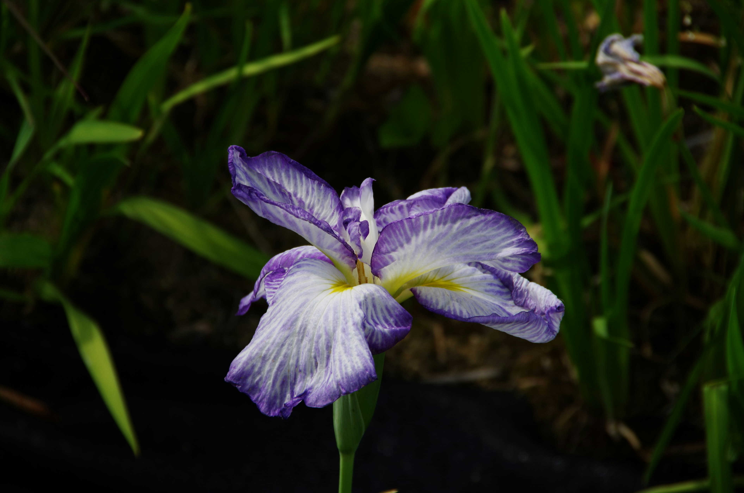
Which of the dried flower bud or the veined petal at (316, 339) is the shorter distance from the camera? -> the veined petal
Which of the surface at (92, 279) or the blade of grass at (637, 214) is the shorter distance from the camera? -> the blade of grass at (637, 214)
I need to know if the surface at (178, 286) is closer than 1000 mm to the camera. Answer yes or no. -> yes
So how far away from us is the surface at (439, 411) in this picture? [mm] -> 552 mm
